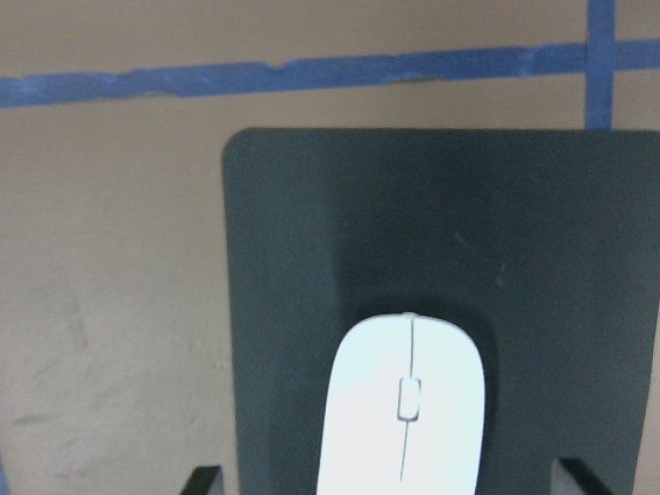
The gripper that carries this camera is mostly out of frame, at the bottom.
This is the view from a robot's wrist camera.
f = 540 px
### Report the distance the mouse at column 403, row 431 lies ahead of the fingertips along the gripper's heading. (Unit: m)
Approximately 0.028 meters.

